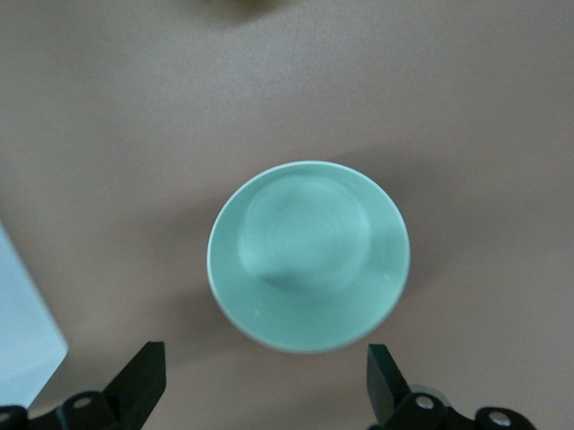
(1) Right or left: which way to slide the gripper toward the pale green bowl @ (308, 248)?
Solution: right
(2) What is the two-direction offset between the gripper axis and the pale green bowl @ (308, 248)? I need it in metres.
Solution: right 0.023 m and up 0.035 m
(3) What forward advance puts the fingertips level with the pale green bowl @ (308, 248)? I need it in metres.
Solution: 0.081 m
